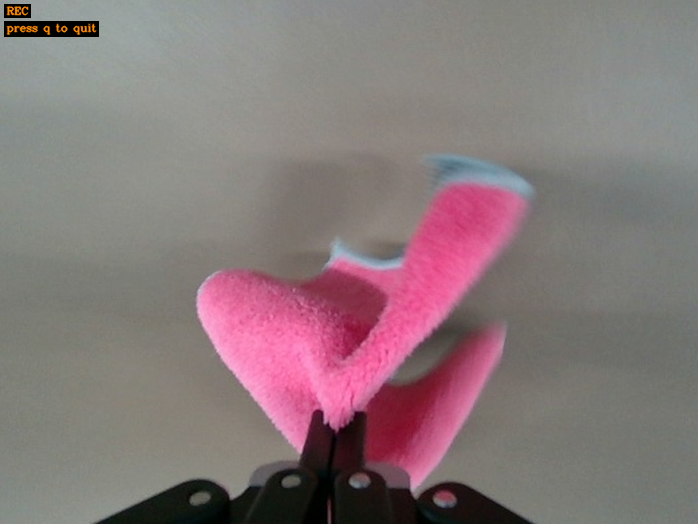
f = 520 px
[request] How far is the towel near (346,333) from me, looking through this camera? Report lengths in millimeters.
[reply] 184
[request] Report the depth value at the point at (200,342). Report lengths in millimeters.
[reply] 321
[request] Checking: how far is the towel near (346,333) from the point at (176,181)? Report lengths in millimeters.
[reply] 158
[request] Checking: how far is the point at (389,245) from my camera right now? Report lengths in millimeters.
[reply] 293
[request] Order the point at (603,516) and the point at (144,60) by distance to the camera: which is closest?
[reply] point at (144,60)
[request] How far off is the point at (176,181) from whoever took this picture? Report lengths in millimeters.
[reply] 290
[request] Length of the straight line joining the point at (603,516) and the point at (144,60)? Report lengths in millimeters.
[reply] 400
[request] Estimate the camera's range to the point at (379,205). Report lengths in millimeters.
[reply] 286
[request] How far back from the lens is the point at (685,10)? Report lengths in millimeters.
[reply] 244
